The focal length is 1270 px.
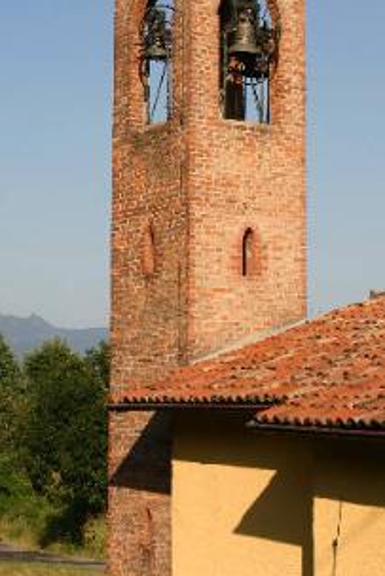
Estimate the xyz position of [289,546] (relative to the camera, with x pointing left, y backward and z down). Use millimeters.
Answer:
(-834, -11095, 2228)

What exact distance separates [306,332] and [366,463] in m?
3.64

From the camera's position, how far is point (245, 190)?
47.4 feet

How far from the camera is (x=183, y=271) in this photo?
14.0m

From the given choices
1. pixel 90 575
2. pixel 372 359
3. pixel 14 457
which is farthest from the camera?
pixel 14 457

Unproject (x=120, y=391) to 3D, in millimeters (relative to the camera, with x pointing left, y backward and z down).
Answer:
(824, -14618, 1178)

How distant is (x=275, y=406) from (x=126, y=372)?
419 cm

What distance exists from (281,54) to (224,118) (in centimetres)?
105

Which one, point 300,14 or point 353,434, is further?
point 300,14

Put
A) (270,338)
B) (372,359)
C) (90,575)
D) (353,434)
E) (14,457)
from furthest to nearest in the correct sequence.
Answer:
(14,457)
(90,575)
(270,338)
(372,359)
(353,434)

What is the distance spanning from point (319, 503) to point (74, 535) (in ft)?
84.9

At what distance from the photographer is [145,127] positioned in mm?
15092

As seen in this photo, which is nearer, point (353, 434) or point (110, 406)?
point (353, 434)

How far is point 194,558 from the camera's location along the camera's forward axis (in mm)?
12542

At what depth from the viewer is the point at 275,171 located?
14782 millimetres

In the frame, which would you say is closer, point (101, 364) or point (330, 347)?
point (330, 347)

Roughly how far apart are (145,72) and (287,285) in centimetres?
315

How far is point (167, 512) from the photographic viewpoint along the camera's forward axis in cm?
1370

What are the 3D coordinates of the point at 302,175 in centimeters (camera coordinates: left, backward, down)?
(-130, -1500, -134)

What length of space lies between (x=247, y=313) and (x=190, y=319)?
82 cm

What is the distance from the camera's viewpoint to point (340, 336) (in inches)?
490

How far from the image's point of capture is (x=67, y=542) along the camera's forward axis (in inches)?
1366

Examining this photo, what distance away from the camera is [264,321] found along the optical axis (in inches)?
571
